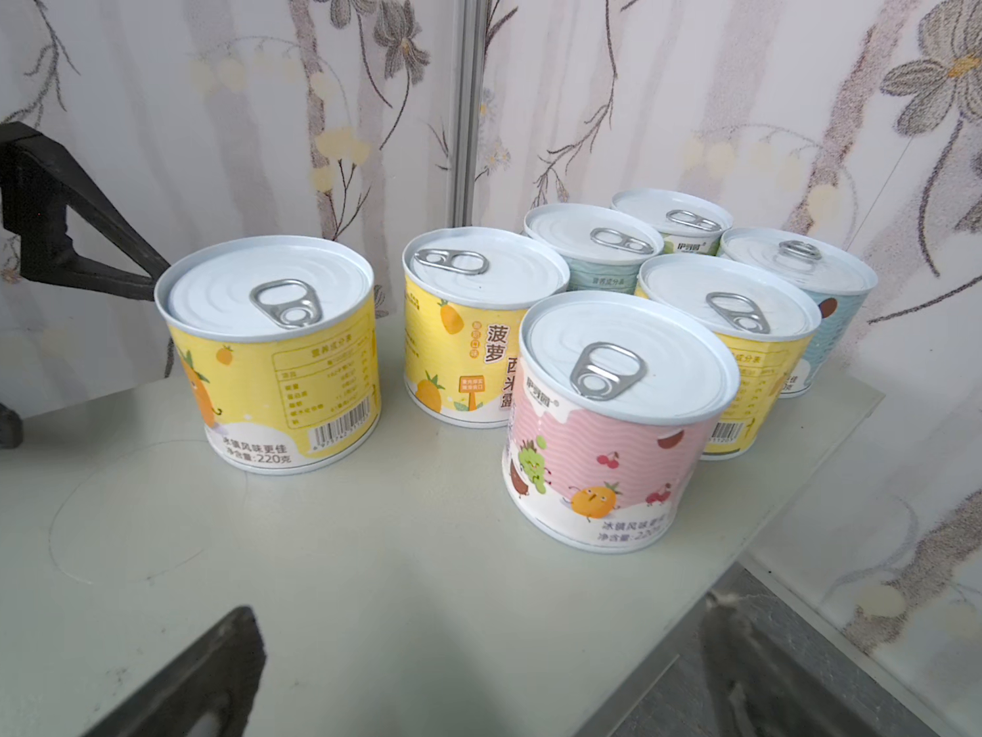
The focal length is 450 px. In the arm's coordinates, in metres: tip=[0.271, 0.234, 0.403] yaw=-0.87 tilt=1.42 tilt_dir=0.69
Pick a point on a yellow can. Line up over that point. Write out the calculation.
Yellow can: at (270, 349)
Where the gripper would land: (459, 725)
Offset right in the picture ≈ -0.069 m
Offset up in the picture ≈ 0.078 m
Picture right, in the arm's axes = (cos(yaw), sin(yaw)) = (cos(-0.87), sin(-0.87)) = (0.645, -0.764)
Picture up, in the arm's axes = (-sin(yaw), cos(yaw)) = (0.764, 0.645)
Move = offset right * picture right + offset up * picture up = -0.069 * (0.645, -0.764) + 0.078 * (0.764, 0.645) = (0.015, 0.103) m
Target = tip + move = (0.271, 0.234) + (0.015, 0.103) = (0.286, 0.337) m
Distance to move = sqrt(0.015^2 + 0.103^2) = 0.104 m
Lined up before the move (within 0.02 m)? 0.104 >= 0.02, so no
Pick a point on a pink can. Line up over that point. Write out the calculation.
Pink can: at (610, 416)
Where the gripper would land: (459, 725)
Offset right in the picture ≈ 0.038 m
Offset up in the picture ≈ 0.053 m
Picture right, in the arm's axes = (cos(yaw), sin(yaw)) = (cos(-0.87), sin(-0.87)) = (0.645, -0.764)
Picture up, in the arm's axes = (-sin(yaw), cos(yaw)) = (0.764, 0.645)
Move = offset right * picture right + offset up * picture up = 0.038 * (0.645, -0.764) + 0.053 * (0.764, 0.645) = (0.065, 0.005) m
Target = tip + move = (0.271, 0.234) + (0.065, 0.005) = (0.336, 0.239) m
Distance to move = sqrt(0.065^2 + 0.005^2) = 0.065 m
Lined up before the move (within 0.02 m)? 0.065 >= 0.02, so no
